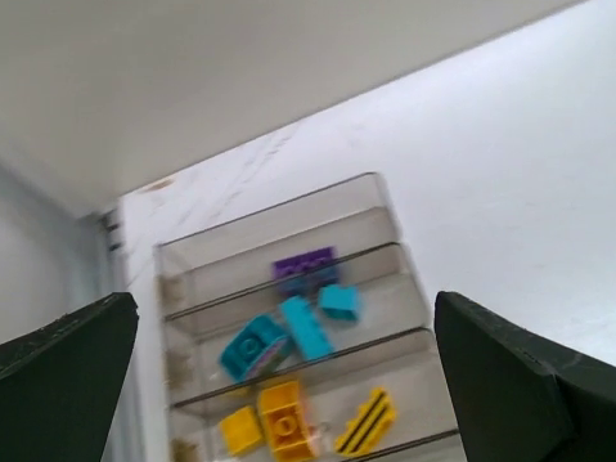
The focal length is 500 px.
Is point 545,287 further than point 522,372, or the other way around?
point 545,287

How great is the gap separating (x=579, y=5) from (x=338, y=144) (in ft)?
1.02

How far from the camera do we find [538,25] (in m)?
0.57

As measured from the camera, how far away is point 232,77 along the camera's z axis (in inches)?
21.08

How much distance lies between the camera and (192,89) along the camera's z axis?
1.754ft

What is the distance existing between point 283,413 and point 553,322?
238mm

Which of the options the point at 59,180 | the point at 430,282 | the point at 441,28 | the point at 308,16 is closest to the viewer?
the point at 430,282

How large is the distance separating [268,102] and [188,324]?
0.864 ft

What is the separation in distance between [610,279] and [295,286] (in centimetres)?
27.2

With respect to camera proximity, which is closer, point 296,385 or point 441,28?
point 296,385

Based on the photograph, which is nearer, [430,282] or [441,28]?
[430,282]

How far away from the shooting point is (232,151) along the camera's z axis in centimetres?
61.2

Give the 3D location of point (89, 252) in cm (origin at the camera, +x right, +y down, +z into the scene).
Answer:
(-29.1, 2.9, 66.2)

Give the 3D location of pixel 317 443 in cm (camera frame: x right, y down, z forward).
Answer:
(0.7, 17.7, 41.2)

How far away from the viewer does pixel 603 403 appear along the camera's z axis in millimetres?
68

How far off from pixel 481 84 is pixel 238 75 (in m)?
0.27

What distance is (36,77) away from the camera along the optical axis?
475mm

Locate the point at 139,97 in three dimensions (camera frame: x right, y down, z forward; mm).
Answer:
(-176, -139, 524)

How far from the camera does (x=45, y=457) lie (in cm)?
9.8

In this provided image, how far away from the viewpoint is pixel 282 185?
1.860 feet

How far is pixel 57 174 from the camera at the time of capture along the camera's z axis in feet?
1.91

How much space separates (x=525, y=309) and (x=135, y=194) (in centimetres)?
45.7

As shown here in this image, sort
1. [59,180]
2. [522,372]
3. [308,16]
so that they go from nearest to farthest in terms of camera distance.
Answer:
[522,372]
[308,16]
[59,180]
